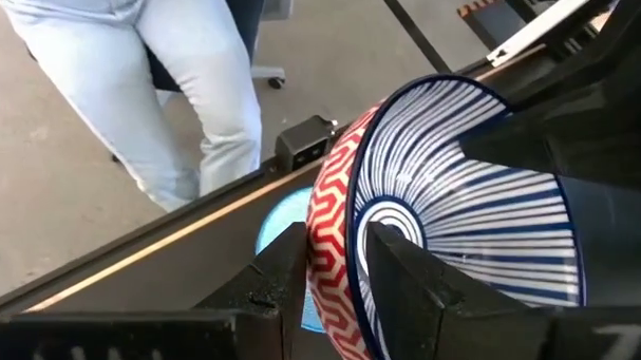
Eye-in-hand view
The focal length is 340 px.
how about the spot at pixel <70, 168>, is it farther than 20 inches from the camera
Yes
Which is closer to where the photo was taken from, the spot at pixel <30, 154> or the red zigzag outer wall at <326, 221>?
The red zigzag outer wall at <326, 221>
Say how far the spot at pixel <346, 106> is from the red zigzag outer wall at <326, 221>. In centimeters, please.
About 126.7 centimeters
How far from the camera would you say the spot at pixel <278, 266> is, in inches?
About 2.9 inches
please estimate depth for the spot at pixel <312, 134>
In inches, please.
About 12.8 inches
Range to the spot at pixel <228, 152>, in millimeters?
About 690 millimeters
